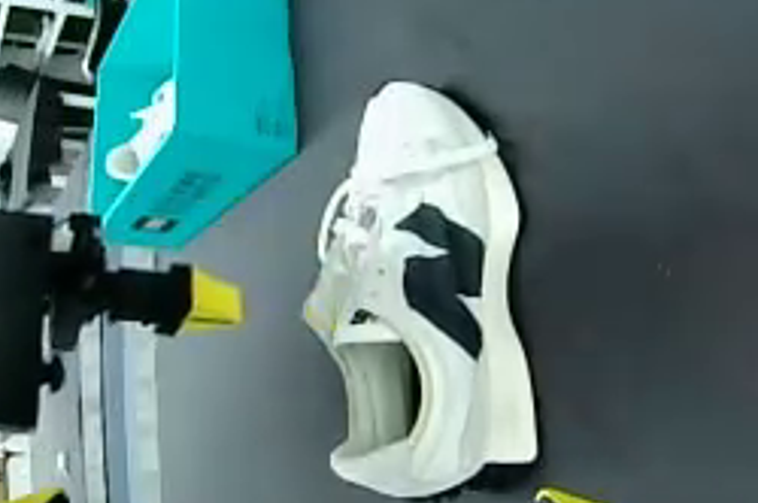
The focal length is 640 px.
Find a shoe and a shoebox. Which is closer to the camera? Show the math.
Shoe: at (410, 313), depth ≈ 36.3 cm
Shoebox: at (207, 25), depth ≈ 63.5 cm
Comparison: 36.3 < 63.5
Closer to the camera: shoe
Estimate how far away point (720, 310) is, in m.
0.276
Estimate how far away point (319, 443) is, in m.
0.587
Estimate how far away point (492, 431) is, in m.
0.368
